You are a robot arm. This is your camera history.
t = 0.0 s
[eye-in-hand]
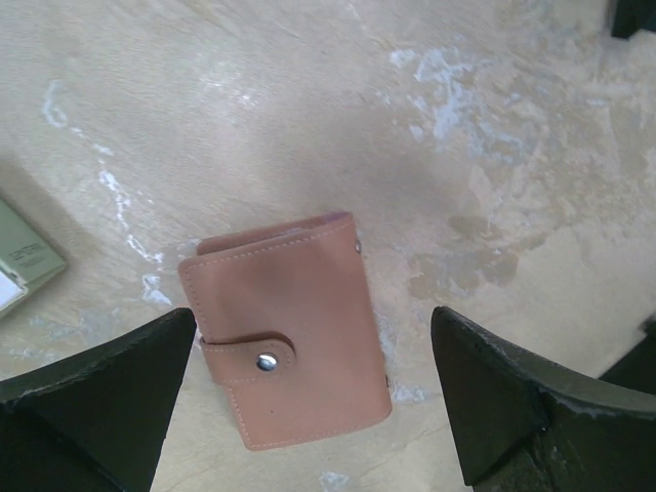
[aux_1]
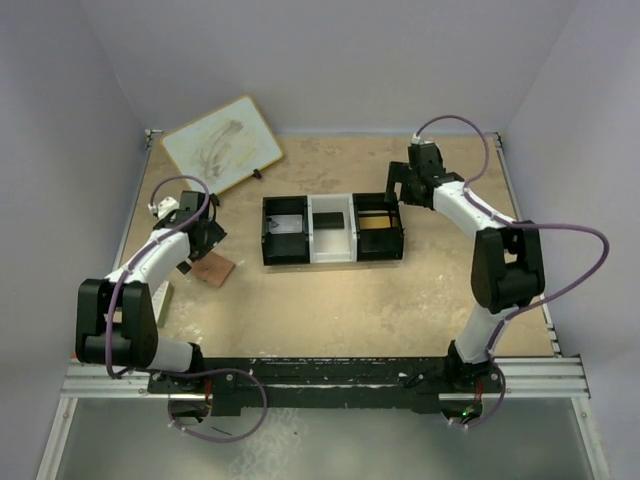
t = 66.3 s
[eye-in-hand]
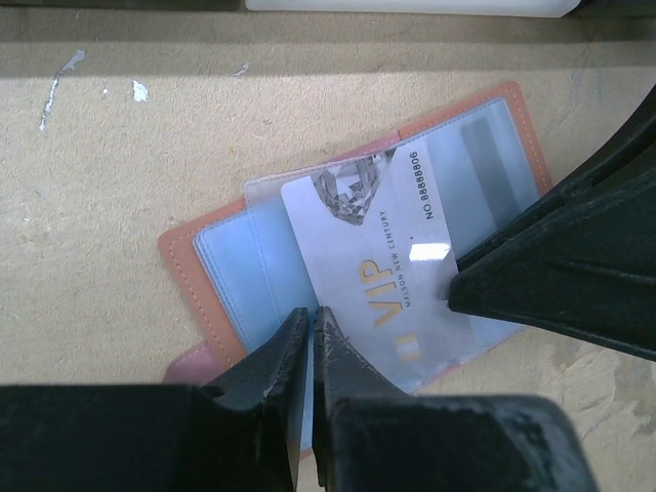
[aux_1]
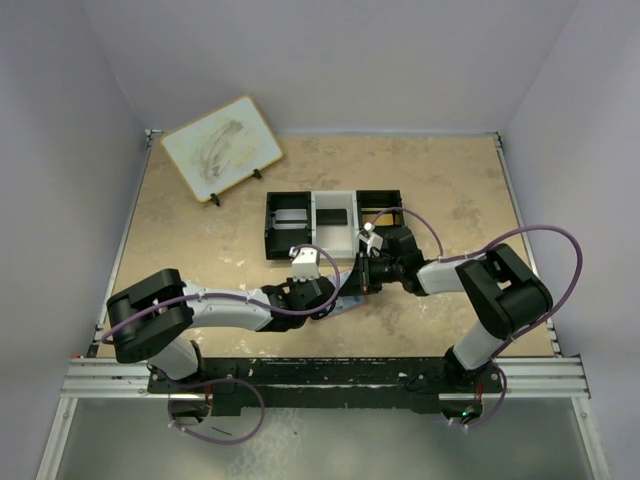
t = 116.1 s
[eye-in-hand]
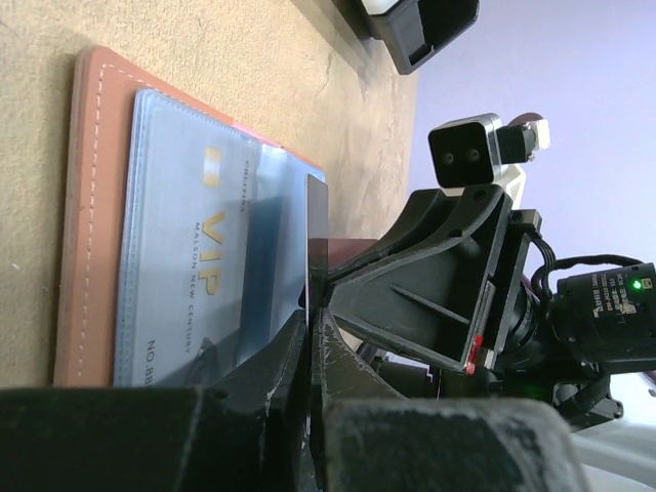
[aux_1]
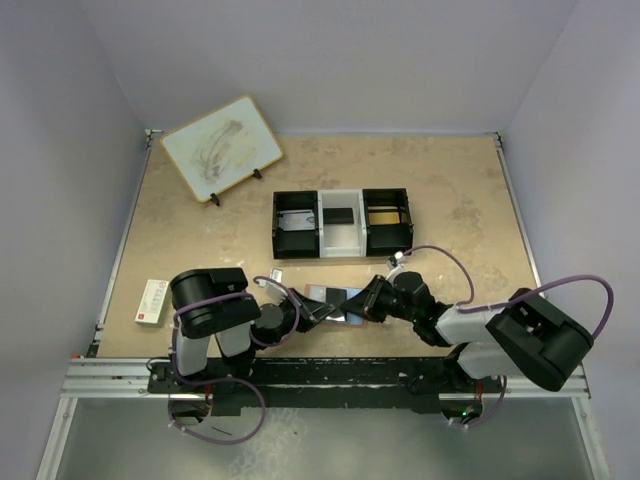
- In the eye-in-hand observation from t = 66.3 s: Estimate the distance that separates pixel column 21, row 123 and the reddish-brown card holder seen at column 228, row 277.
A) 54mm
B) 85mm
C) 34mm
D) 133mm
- B
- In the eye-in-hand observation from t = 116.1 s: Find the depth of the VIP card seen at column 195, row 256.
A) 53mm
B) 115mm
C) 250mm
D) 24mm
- B
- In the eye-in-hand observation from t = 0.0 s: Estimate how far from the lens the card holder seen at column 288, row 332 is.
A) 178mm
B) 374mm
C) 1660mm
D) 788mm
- A
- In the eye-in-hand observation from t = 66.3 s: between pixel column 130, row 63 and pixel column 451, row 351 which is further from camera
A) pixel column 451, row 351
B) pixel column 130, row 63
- A
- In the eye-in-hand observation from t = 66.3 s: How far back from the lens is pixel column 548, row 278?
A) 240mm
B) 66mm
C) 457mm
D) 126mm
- D
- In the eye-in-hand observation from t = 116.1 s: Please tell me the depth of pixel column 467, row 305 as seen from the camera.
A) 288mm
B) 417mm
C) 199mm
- C
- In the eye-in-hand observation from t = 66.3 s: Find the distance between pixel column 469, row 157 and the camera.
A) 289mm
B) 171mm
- B
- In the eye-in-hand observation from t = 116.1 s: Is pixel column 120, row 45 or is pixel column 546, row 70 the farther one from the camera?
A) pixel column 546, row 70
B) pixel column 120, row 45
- A
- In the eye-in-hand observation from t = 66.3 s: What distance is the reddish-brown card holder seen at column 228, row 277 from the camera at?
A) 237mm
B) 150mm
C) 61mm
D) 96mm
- B
